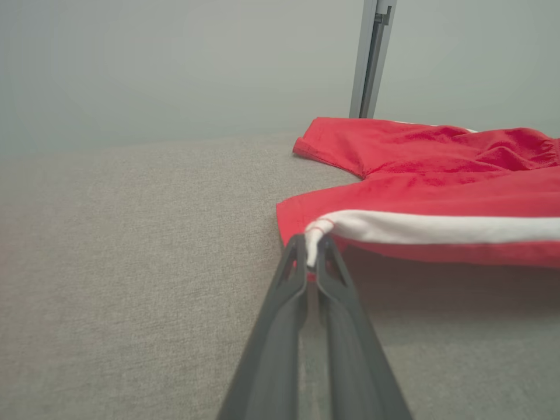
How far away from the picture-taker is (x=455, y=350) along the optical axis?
145 mm

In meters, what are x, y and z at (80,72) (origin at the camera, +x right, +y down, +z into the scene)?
(-0.348, -0.240, 0.524)

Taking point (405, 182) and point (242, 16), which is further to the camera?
point (242, 16)

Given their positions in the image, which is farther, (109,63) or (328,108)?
(328,108)

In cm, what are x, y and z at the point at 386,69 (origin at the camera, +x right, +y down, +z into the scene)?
(24.4, -32.5, 62.8)

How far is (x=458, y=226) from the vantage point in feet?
0.36

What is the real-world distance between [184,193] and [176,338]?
133 millimetres

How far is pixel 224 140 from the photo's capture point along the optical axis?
377mm

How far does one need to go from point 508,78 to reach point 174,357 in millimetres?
942

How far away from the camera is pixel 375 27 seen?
577 mm

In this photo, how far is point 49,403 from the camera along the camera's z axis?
0.456 feet

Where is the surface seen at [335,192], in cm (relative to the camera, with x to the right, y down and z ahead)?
(4.3, -1.3, 22.3)

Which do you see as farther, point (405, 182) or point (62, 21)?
point (62, 21)

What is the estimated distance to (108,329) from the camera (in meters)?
0.16

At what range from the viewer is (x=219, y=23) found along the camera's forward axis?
51.6 cm

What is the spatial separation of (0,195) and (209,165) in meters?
0.19

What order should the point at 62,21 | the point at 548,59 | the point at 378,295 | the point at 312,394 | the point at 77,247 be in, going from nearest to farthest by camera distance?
the point at 312,394, the point at 378,295, the point at 77,247, the point at 62,21, the point at 548,59

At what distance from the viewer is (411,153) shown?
28.9 cm

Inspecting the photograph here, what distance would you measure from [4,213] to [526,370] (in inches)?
15.01

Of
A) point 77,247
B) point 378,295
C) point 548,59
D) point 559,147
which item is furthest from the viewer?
point 548,59

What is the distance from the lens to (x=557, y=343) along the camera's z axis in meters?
0.14

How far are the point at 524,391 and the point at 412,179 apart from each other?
160mm

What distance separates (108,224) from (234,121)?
1.481 feet
